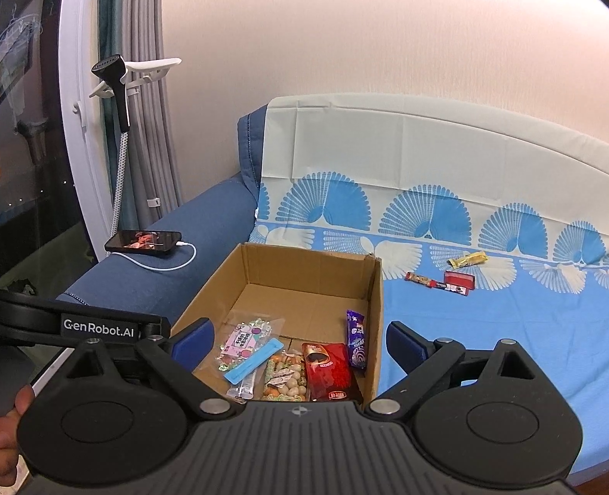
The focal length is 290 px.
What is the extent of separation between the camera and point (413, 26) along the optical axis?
677 mm

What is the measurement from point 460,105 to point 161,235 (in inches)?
32.61

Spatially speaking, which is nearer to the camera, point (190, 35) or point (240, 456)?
point (240, 456)

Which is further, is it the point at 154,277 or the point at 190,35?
the point at 190,35

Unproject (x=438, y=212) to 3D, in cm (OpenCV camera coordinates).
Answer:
(36.9, -9.9, 73.2)

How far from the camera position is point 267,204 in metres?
0.83

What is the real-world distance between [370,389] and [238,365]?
0.20 m

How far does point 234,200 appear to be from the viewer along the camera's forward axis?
0.77 metres

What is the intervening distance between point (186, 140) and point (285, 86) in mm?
477

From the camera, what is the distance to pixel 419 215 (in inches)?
29.33

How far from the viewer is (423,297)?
0.60 m

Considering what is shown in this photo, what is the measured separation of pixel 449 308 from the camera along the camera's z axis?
562 mm

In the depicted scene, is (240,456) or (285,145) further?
(285,145)

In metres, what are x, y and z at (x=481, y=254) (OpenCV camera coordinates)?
(0.487, 0.017, 0.685)

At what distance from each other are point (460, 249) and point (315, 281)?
44.3 cm

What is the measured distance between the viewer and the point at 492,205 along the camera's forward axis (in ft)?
2.27

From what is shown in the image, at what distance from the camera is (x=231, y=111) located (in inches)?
38.33
